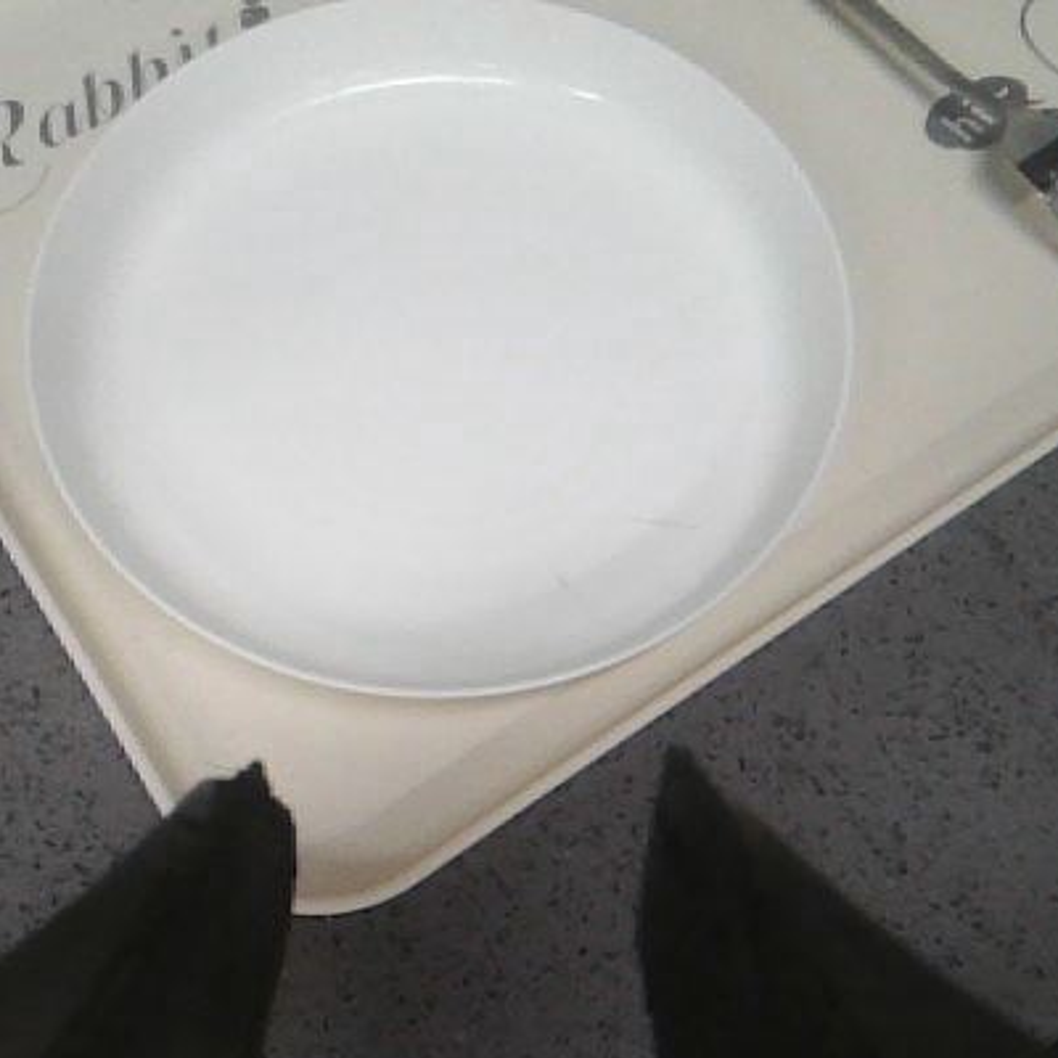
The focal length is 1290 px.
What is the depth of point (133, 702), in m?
0.274
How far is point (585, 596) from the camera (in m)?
0.284
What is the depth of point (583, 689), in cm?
27.8
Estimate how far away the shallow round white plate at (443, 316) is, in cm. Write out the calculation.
Actual size ≈ 18.4 cm
Opposite edges: (30, 347), (847, 347)
Size in the image = 847 − 30 = 817 px
Depth = focal length × actual size / size in the image = 1290 × 18.4 / 817 = 29.1 cm
